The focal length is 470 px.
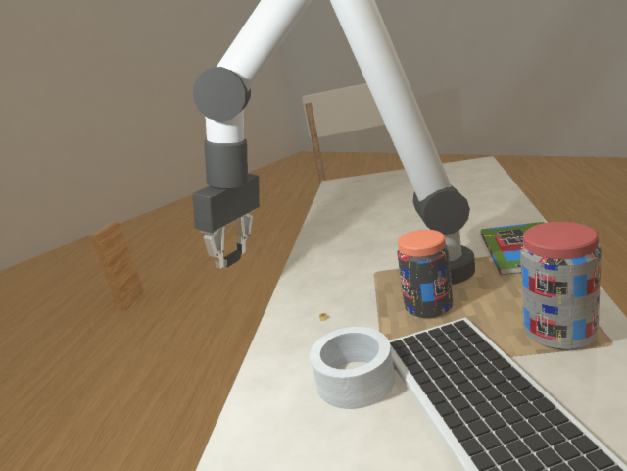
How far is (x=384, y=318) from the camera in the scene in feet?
2.42

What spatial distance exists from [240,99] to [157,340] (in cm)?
160.9

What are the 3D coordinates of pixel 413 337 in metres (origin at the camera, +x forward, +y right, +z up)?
(0.651, 0.138, -0.140)

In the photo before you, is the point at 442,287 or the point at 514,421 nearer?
the point at 514,421

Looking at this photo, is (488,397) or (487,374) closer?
(488,397)

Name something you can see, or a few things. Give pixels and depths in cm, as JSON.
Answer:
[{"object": "keyboard", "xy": [492, 405], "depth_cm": 51.6}, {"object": "jar", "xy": [425, 273], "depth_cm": 68.0}]

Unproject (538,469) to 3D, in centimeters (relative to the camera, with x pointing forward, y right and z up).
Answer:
(43.3, 20.6, -21.4)

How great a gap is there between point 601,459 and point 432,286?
302 mm

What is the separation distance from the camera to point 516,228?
0.92 meters

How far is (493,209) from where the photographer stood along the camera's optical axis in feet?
3.46

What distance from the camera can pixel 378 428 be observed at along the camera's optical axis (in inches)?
21.09

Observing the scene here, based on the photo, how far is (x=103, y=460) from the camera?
143.8 centimetres

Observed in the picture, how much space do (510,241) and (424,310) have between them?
0.898 feet

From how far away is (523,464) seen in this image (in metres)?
0.44

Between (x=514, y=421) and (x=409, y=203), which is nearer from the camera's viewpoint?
(x=514, y=421)

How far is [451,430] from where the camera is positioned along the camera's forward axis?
1.627ft

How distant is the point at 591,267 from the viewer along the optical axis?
548mm

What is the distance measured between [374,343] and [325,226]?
0.57 meters
